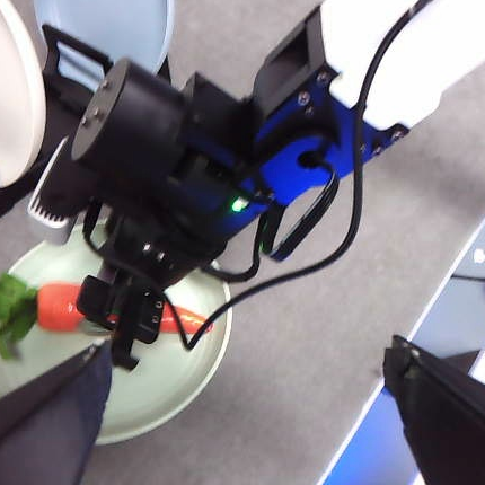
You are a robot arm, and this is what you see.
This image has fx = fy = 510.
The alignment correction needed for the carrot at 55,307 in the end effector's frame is 16 cm left and 12 cm down.
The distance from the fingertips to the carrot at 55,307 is 32 cm.
